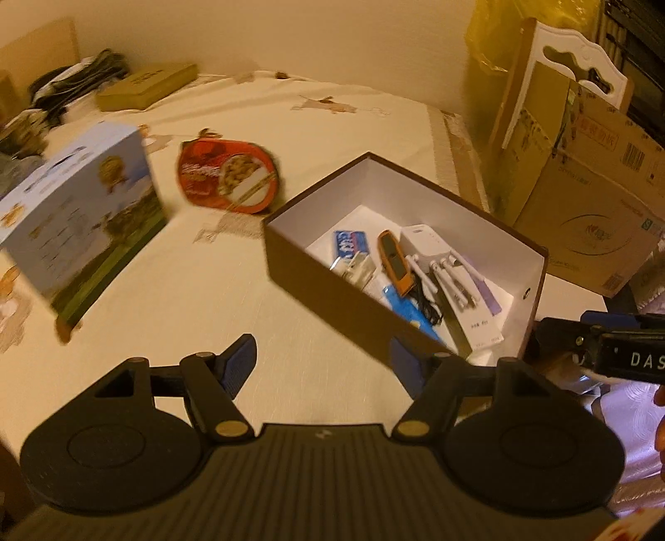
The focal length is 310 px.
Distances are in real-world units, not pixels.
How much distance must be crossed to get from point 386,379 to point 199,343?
25.6cm

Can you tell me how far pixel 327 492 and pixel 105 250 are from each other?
19.99 inches

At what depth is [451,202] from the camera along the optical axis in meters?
0.456

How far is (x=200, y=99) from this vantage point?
915mm

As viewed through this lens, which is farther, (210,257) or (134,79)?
(134,79)

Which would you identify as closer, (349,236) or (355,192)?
(349,236)

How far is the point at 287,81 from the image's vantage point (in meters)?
1.029

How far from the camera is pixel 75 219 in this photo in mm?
334

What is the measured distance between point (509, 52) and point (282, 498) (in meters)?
0.984

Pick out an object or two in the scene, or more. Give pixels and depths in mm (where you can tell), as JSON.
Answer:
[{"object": "blue-green carton", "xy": [83, 225], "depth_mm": 352}, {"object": "red-lidded food bowl", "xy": [229, 183], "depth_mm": 533}, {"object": "flat olive box", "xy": [146, 85], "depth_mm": 896}, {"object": "blue pack", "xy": [351, 244]}]

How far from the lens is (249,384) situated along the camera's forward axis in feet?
1.196

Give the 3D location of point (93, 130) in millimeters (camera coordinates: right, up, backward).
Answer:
(-389, 228, -383)

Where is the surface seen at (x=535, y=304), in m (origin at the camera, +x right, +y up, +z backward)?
(0.273, -0.052, -0.329)

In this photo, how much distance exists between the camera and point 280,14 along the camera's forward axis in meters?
0.863

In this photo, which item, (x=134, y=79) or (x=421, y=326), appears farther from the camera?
(x=134, y=79)

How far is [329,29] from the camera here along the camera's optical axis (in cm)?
88.1

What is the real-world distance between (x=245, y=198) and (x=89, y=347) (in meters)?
0.373

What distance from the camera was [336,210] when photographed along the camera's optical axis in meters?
0.527
